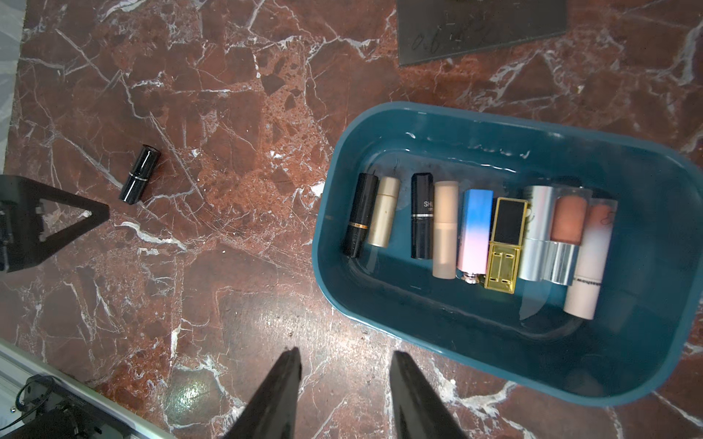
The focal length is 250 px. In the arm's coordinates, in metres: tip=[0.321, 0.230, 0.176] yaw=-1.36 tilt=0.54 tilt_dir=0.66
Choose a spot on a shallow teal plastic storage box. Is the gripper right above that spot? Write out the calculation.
Shallow teal plastic storage box: at (327, 235)
Going straight down, the gripper lands at: (385, 276)
Error right in the image ≈ -0.046 m
Error up in the image ≈ 0.040 m
Image right, in the arm's axes = (cos(yaw), sin(yaw)) = (cos(-1.36), sin(-1.36)) = (0.209, -0.978)
Image up, in the arm's axes = (-sin(yaw), cos(yaw)) = (0.978, 0.209)
Move = error right · image right + error up · image up = -0.046 · (0.209, -0.978) + 0.040 · (0.978, 0.209) = (0.030, 0.053) m
New position = tip + move = (0.321, 0.230) + (0.030, 0.053) = (0.351, 0.283) m
Distance to move = √(0.030² + 0.053²) = 0.061 m
Lined up (within 0.02 m)? 0.061 ≥ 0.02, so no
